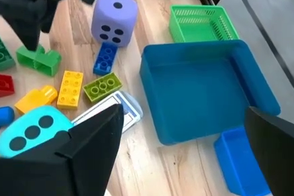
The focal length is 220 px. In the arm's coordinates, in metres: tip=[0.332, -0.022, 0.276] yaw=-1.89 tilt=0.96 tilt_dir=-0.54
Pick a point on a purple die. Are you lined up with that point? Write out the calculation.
Purple die: at (115, 17)
Where the gripper would land if lowered vertically: (114, 181)
Error right in the picture ~ -0.044 m
Error up in the picture ~ 0.259 m
Picture right, in the arm's axes = (cos(yaw), sin(yaw)) = (cos(-1.89), sin(-1.89)) = (-0.314, -0.949)
Picture up, in the arm's axes = (-sin(yaw), cos(yaw)) = (0.949, -0.314)
Move = error right * picture right + error up * picture up = -0.044 * (-0.314, -0.949) + 0.259 * (0.949, -0.314) = (0.260, -0.040) m
New position = tip + move = (0.332, -0.022) + (0.260, -0.040) = (0.592, -0.062) m
Length of the move = sqrt(0.260**2 + (-0.040)**2) = 0.263 m
Lined up (within 0.02 m)? 0.263 >= 0.02, so no
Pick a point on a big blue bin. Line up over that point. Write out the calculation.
Big blue bin: at (201, 92)
Where the gripper would land if lowered vertically: (114, 181)
Error right in the picture ~ 0.164 m
Error up in the picture ~ 0.185 m
Picture right, in the arm's axes = (cos(yaw), sin(yaw)) = (cos(-1.89), sin(-1.89)) = (-0.314, -0.949)
Picture up, in the arm's axes = (-sin(yaw), cos(yaw)) = (0.949, -0.314)
Move = error right * picture right + error up * picture up = 0.164 * (-0.314, -0.949) + 0.185 * (0.949, -0.314) = (0.124, -0.214) m
New position = tip + move = (0.332, -0.022) + (0.124, -0.214) = (0.456, -0.236) m
Length of the move = sqrt(0.124**2 + (-0.214)**2) = 0.247 m
Lined up before the move (within 0.02 m)? 0.247 >= 0.02, so no
